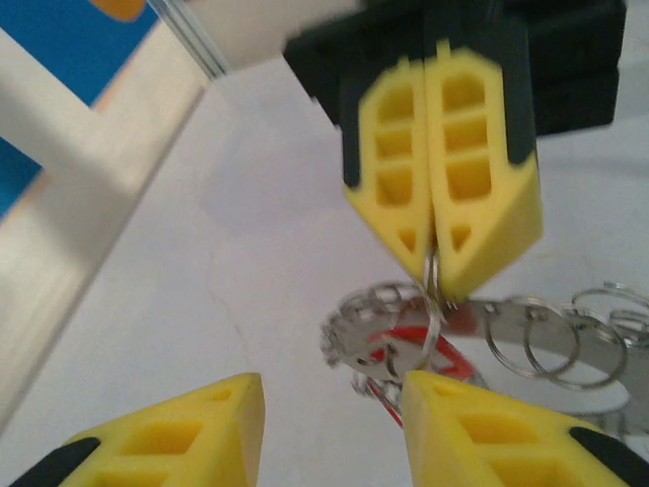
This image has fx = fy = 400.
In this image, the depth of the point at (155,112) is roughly 72.7 centimeters.
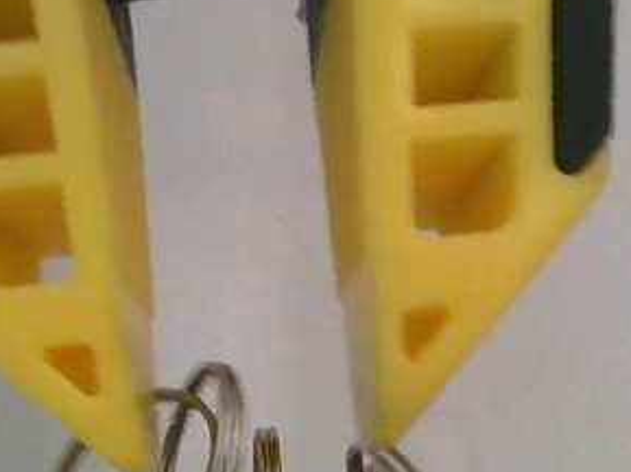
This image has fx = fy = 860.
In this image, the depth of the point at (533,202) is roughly 8.9 centimeters.
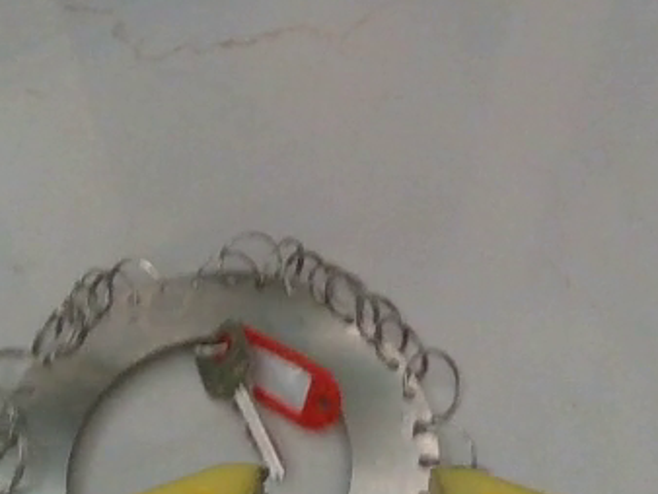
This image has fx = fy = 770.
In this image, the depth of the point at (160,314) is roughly 27.6 centimeters.
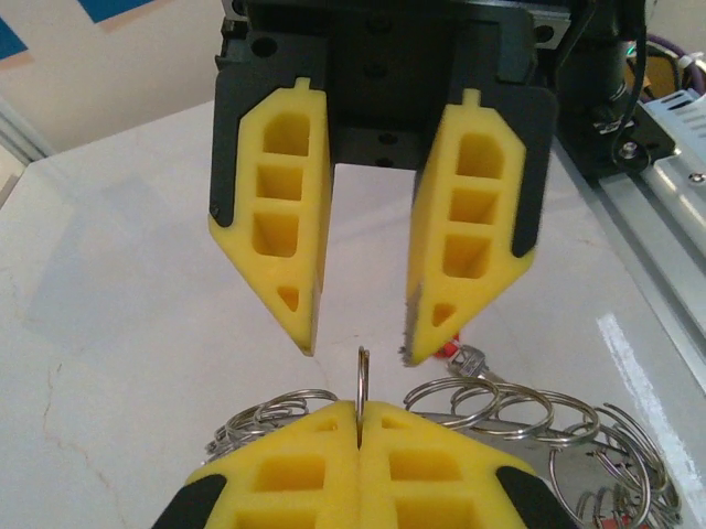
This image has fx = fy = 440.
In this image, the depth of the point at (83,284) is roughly 45.8 centimeters.
